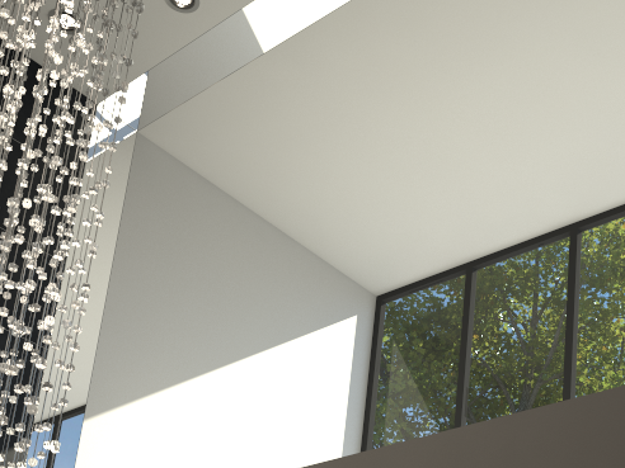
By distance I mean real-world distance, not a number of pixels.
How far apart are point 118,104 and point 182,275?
3.48ft

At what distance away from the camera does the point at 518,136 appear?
22.9 feet

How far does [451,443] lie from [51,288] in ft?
5.52

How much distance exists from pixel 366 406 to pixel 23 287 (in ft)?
13.6

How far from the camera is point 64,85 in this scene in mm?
4985

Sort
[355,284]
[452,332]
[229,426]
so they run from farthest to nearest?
[355,284], [452,332], [229,426]

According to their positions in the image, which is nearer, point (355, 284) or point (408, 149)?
point (408, 149)

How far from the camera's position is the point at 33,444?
6.05m

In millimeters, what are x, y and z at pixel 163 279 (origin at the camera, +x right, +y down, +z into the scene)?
(-937, 291, 7160)

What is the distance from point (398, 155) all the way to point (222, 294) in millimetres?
1448

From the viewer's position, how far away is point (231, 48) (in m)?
6.71

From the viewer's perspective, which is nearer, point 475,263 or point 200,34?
point 200,34

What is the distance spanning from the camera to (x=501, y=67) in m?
6.54

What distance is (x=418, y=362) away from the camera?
805cm

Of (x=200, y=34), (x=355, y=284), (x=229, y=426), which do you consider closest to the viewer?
(x=200, y=34)

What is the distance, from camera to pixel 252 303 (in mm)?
7674

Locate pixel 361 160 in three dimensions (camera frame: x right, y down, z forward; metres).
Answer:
(0.31, -0.44, 7.37)

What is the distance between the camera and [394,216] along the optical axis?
7.82m

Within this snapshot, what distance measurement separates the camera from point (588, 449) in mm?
3782

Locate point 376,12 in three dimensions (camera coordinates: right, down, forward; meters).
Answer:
(0.35, -1.12, 6.33)

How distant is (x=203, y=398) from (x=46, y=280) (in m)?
1.23

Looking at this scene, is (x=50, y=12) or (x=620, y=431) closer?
(x=620, y=431)

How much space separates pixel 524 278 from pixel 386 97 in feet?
5.57
